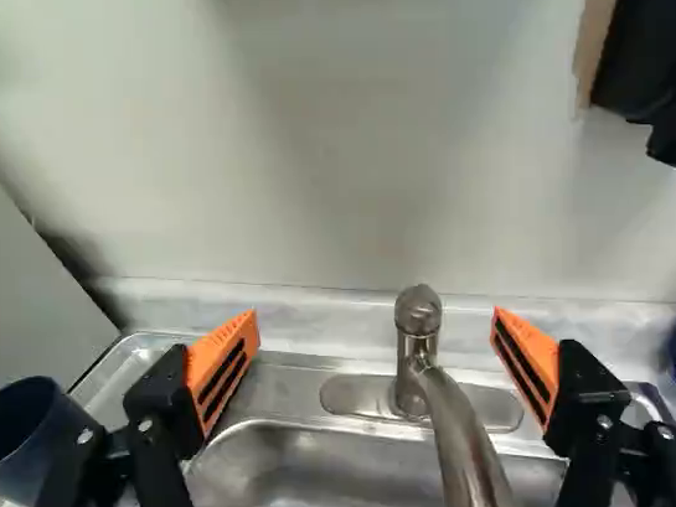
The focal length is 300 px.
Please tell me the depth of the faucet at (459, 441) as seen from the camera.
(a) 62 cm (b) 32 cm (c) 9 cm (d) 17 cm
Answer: (d)
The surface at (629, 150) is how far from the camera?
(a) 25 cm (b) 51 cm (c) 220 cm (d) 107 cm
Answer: (a)
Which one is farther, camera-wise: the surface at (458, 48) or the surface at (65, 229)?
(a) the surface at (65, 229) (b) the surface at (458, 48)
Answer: (a)
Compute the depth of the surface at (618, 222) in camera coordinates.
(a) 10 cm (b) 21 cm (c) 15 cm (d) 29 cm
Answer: (d)
